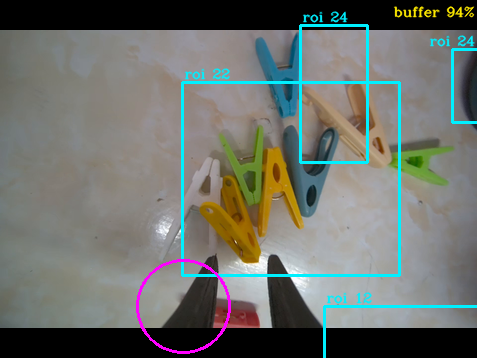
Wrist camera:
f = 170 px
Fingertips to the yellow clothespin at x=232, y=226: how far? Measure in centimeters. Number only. 2.3
